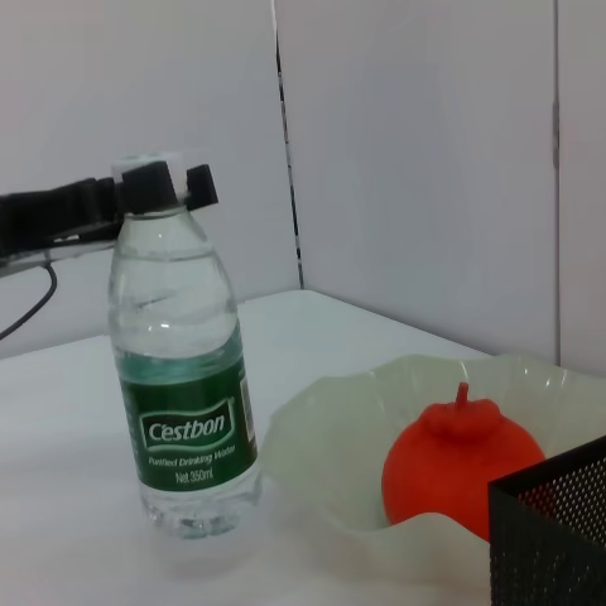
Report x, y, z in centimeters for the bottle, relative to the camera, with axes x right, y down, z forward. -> (-4.6, 1.8, 36.5)
